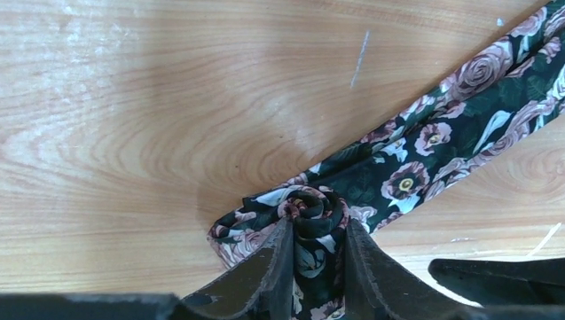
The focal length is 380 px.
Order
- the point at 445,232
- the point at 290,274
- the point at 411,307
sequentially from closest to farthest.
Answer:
the point at 411,307 → the point at 290,274 → the point at 445,232

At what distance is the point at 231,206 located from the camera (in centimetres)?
16.5

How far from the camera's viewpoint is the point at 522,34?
16.4 cm

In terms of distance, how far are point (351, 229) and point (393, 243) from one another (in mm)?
85

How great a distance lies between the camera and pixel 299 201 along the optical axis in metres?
0.142

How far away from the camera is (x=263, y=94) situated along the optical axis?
0.150 m

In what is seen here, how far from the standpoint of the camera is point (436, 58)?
0.165 m

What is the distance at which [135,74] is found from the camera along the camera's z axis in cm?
13.6

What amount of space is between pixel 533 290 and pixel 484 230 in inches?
4.35

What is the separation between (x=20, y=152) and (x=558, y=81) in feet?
0.738

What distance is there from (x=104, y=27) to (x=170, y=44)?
0.065 feet

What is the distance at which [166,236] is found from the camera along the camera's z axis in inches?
6.39

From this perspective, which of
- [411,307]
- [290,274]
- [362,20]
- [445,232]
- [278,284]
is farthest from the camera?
[445,232]

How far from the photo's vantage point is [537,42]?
0.169 meters

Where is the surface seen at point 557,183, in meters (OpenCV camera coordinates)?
(0.173, 0.014, 0.222)

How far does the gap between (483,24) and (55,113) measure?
0.565 ft

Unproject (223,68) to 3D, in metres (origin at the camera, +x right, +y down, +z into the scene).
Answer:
(-0.021, -0.033, 0.143)

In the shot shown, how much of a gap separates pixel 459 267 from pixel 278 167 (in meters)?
0.085

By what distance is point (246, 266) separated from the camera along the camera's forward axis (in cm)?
9.6

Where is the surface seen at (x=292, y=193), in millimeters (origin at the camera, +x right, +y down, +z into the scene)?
(4, 13, 151)

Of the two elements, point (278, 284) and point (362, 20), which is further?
point (362, 20)

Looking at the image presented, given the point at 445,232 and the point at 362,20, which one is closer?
the point at 362,20
